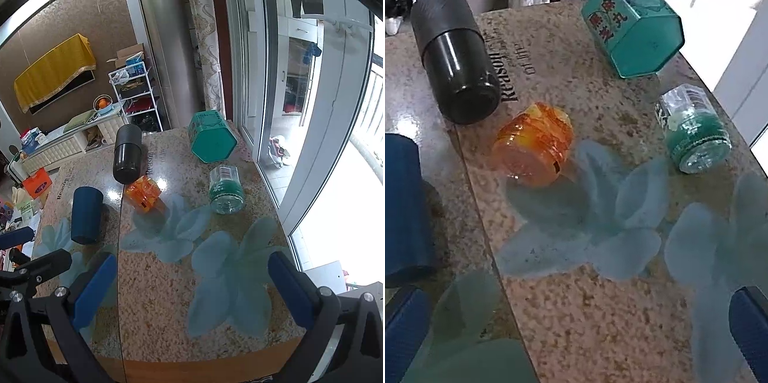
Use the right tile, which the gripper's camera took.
Query: What's the depth of the teal hexagonal tin at [632, 27] in this frame (m)? Just the number.
Result: 0.363
Query: camera to the black flask at [455, 55] distance pls
Report lengths in m. Just the number.
Result: 0.328
Query: How wide is the orange jar at [534, 144], for grasping purposes (m)? Just the number.
Result: 0.064
Query: Tell me how far into the scene the speckled table at [603, 324] sits, measured from the camera. Report lengths in m. Just the number.
Result: 0.292
Query: Tell me the distance from the camera to the orange jar at [534, 144]. Report lengths in m. Just the number.
Result: 0.293
